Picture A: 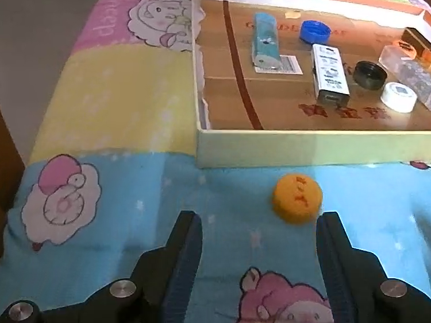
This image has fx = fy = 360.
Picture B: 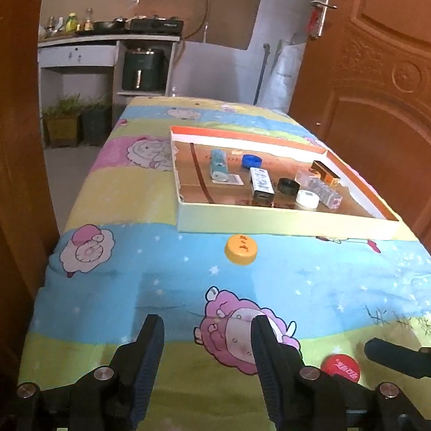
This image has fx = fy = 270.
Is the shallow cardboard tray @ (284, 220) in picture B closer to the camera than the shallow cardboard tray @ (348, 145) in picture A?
No

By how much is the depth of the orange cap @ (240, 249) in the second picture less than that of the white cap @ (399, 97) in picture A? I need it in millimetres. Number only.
42

